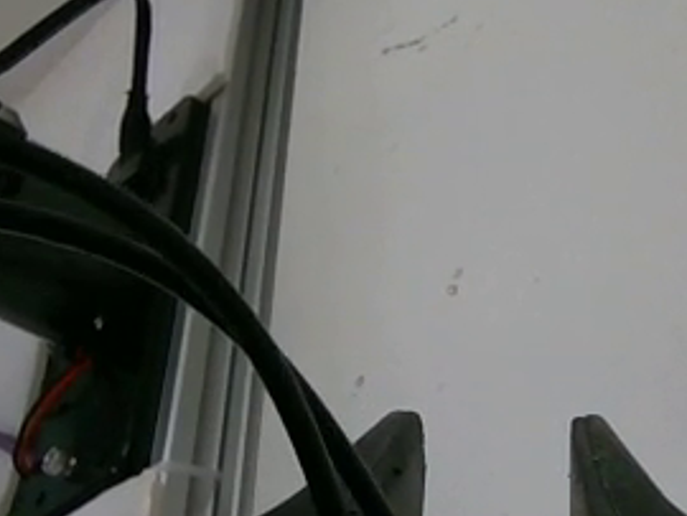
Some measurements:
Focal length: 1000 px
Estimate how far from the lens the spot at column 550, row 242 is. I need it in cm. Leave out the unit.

25.4

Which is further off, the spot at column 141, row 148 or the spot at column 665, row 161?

spot at column 141, row 148

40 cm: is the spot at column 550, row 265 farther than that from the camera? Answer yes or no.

no

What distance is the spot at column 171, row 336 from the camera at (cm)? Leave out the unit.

38.1

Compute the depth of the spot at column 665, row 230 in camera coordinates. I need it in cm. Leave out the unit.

22.4

